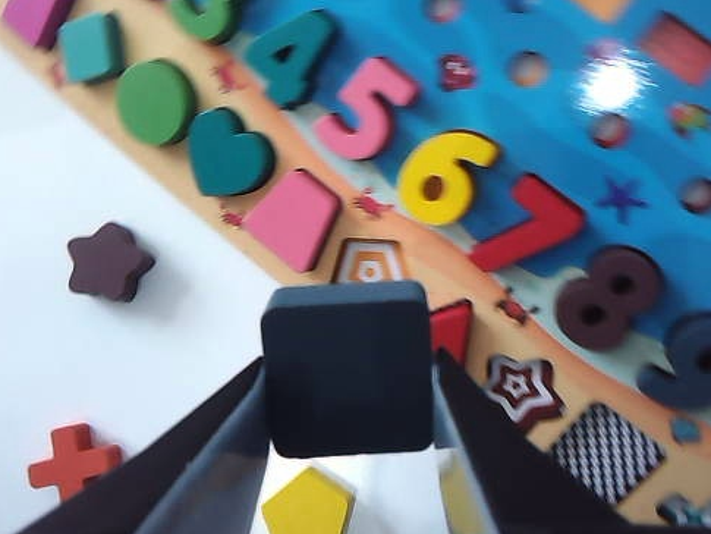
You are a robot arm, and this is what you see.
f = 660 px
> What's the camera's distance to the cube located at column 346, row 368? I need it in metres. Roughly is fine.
0.12 metres
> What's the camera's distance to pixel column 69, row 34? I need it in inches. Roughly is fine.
11 inches
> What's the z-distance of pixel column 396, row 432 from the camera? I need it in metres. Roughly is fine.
0.12 metres
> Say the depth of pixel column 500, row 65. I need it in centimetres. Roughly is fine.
23 centimetres
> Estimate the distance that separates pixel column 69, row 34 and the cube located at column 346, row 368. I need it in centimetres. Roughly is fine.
23 centimetres
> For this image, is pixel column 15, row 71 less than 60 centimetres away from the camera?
yes
